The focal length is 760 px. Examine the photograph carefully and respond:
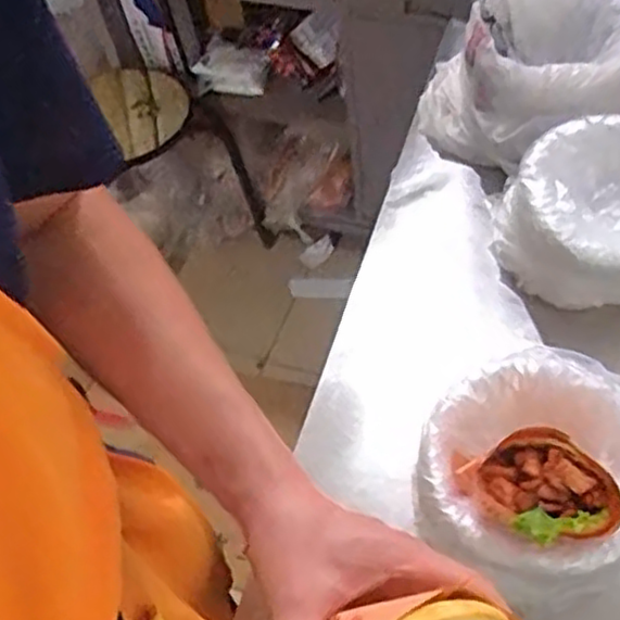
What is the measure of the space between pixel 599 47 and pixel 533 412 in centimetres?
49.4

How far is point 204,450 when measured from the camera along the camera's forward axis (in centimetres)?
41.9

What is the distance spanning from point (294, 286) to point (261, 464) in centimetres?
142.8

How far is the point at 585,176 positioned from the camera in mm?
759

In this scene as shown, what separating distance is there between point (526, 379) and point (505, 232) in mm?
220

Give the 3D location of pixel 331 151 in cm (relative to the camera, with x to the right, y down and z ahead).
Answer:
(4.8, -33.1, 164.9)

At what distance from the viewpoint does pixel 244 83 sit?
166.5cm

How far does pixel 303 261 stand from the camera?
6.052 ft

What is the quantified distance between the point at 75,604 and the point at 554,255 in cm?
54.4

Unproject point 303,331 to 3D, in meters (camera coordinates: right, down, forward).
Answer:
(-0.014, 0.054, 1.833)

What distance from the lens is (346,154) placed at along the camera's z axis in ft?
5.415

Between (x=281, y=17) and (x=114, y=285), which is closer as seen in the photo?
(x=114, y=285)

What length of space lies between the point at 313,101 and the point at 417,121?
750mm

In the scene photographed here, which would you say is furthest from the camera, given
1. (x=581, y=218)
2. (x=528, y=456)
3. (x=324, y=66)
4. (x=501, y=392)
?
(x=324, y=66)

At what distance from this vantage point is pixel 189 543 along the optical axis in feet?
1.893

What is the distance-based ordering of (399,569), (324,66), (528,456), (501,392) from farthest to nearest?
(324,66), (501,392), (528,456), (399,569)

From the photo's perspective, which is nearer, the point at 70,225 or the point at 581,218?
the point at 70,225

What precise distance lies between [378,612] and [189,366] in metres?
0.176

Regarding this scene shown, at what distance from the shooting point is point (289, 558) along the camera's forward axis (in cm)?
37.4

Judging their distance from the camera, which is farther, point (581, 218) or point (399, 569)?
point (581, 218)

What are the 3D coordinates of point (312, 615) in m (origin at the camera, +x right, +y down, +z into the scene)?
(0.001, 0.147, 0.357)

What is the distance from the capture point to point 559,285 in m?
0.736

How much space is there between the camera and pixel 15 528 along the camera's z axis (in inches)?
11.15
